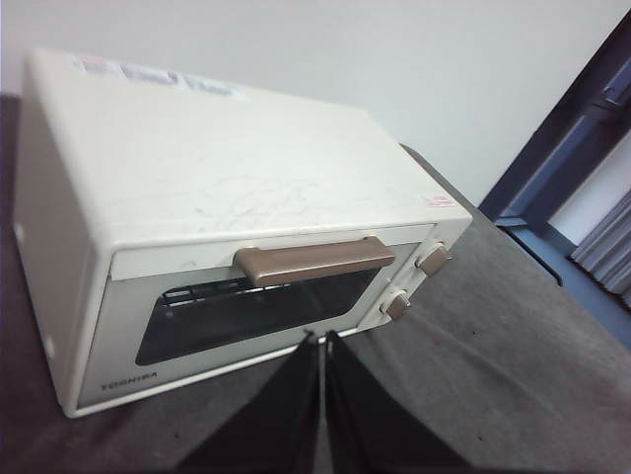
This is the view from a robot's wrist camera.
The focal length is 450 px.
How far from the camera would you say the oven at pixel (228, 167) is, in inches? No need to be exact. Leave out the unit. 13
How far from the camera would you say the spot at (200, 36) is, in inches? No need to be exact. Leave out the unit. 27
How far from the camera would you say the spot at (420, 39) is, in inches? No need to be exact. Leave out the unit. 37
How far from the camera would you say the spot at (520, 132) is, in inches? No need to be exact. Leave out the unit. 60
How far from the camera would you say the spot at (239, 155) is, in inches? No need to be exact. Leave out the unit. 14
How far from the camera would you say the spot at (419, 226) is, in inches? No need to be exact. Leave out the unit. 16
